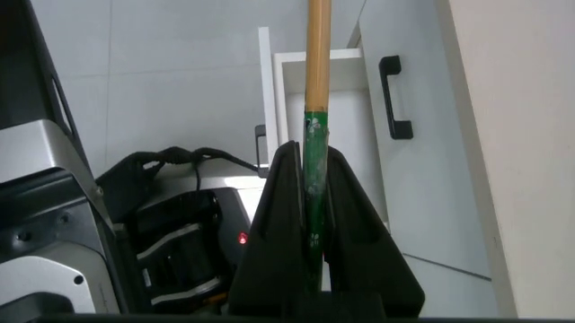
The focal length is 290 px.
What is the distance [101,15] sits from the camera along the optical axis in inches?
44.73

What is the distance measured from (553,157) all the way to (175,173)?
0.754 meters

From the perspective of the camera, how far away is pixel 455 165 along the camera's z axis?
0.864ft

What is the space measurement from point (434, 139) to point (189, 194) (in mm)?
648

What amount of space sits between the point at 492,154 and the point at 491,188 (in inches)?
1.04

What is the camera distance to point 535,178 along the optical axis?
0.223 metres

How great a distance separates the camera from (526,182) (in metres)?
0.222

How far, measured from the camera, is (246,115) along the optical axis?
1036 millimetres

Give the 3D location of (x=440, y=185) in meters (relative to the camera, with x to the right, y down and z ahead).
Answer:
(0.154, 0.025, 0.294)

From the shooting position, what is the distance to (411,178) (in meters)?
0.358

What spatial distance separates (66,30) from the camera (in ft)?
3.711

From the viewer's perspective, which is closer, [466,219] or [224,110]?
[466,219]

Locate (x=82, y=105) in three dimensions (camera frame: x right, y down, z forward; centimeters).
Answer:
(-75.6, -20.1, 107.8)

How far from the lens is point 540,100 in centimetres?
23.5

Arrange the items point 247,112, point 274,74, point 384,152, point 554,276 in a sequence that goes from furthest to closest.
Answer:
1. point 247,112
2. point 274,74
3. point 384,152
4. point 554,276

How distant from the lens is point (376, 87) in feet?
1.461

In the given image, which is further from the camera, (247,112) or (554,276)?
(247,112)

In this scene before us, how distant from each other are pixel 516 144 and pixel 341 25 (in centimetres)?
46.2

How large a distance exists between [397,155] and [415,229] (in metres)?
0.098

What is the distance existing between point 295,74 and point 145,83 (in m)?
0.746

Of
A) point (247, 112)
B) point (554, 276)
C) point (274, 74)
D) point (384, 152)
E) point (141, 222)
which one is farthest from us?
point (247, 112)

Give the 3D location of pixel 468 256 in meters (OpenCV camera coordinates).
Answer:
(0.160, 0.085, 0.257)

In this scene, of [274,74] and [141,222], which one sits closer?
[274,74]
